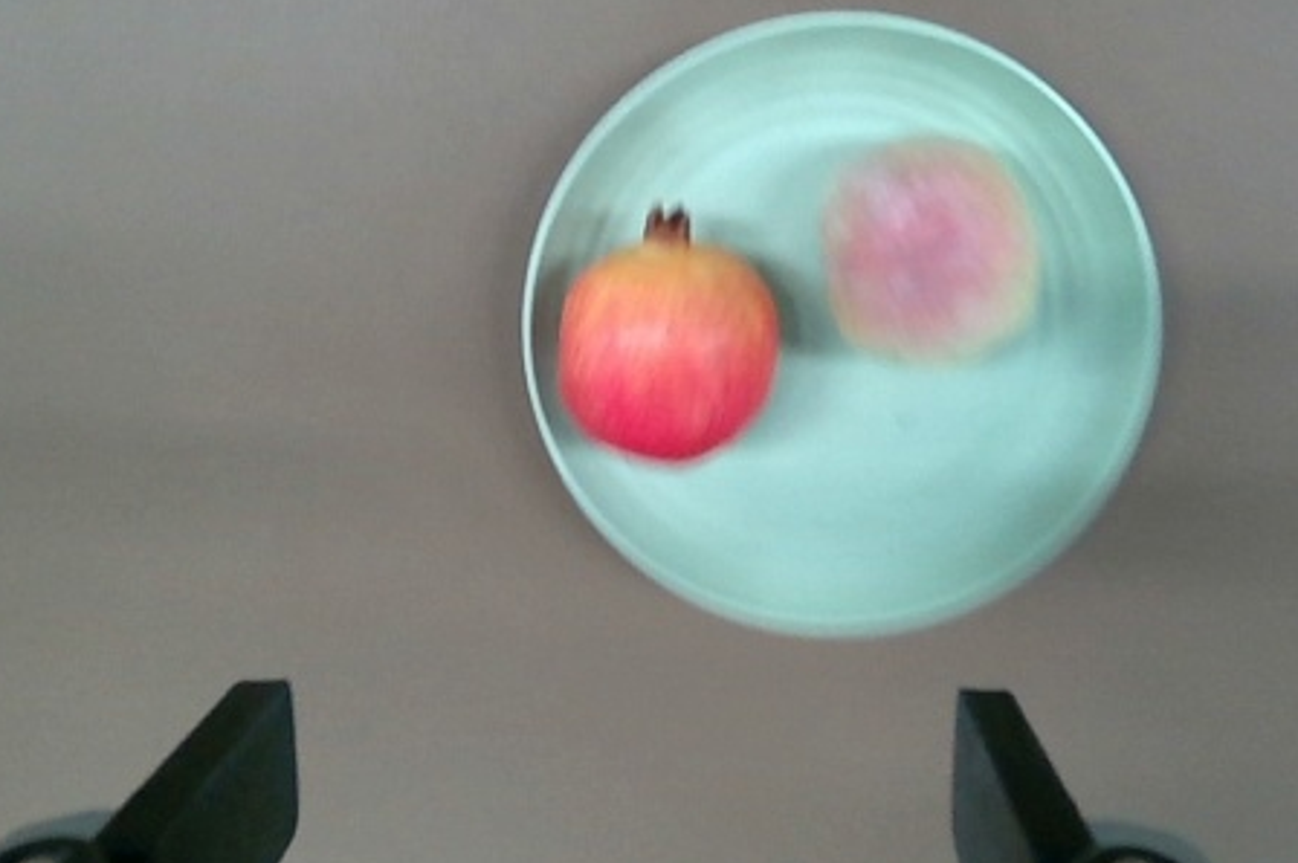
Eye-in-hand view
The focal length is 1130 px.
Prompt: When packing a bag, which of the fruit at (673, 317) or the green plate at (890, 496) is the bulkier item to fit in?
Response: The green plate

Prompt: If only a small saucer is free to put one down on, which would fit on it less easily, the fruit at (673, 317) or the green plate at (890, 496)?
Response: The green plate

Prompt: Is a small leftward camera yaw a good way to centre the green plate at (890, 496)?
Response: No

